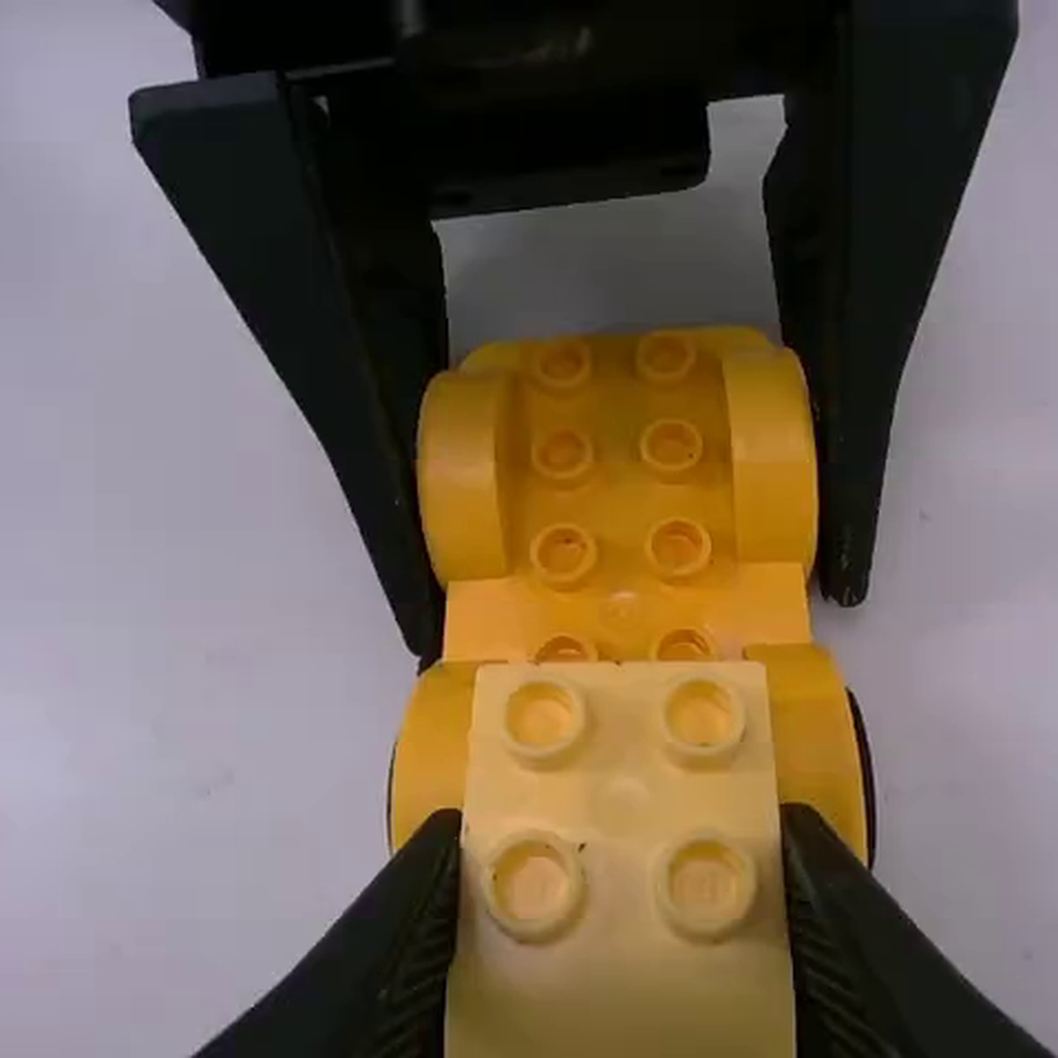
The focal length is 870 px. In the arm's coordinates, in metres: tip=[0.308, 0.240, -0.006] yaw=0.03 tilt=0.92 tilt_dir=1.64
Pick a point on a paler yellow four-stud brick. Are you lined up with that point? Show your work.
Paler yellow four-stud brick: at (621, 851)
Where the gripper would land, going straight down: (634, 857)
Gap right in the picture: about -0.001 m
Gap up in the picture: about 0.000 m
Picture right, in the arm's axes = (cos(yaw), sin(yaw)) = (cos(0.03), sin(0.03)) = (1.000, 0.030)
Picture up, in the arm's axes = (-sin(yaw), cos(yaw)) = (-0.030, 1.000)
Move = gap right * picture right + gap up * picture up = -0.001 * (1.000, 0.030) + 0.000 * (-0.030, 1.000) = (-0.001, 0.000) m
Goal = tip + move = (0.308, 0.240) + (-0.001, 0.000) = (0.307, 0.240) m
Length of the move = sqrt((-0.001)^2 + 0.000^2) = 0.001 m
Lined up (within 0.02 m)? 0.001 < 0.02, so yes
